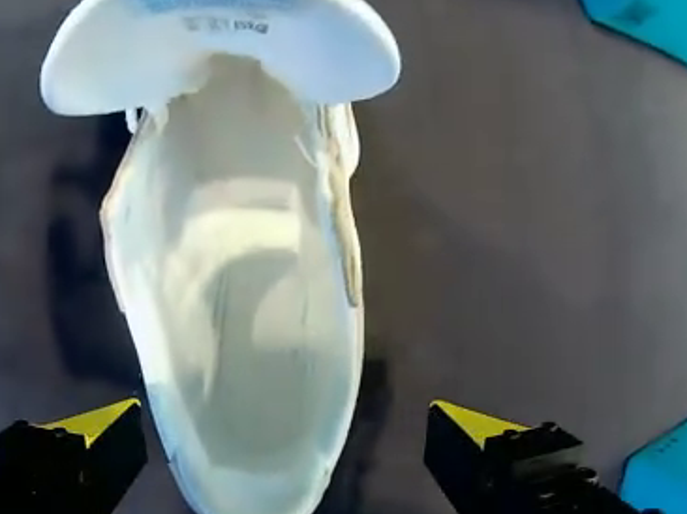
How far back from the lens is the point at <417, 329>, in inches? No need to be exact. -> 9 inches
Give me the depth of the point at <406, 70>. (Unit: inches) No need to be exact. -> 9 inches
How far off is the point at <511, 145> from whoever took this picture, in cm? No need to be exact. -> 25 centimetres
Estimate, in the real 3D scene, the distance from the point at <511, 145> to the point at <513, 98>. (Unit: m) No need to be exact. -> 0.04 metres
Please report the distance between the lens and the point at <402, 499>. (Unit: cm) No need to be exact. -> 23 centimetres
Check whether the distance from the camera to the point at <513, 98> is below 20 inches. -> yes
